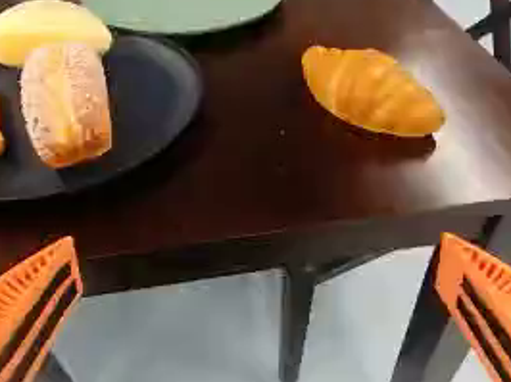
If someone blew on the round bun from the side facing away from the middle of the photo, which way would it drift in the image, left or right?
=> right
Would 'it's to the right of the golden croissant' be a correct hint for locating the round bun in this photo?
=> no
After a quarter turn clockwise of the image, which of the sprinkled roll or the round bun lies closer to the left edge?
=> the sprinkled roll
If this photo were rotated 180 degrees, which side of the golden croissant would the sprinkled roll be on: right or left?
=> right
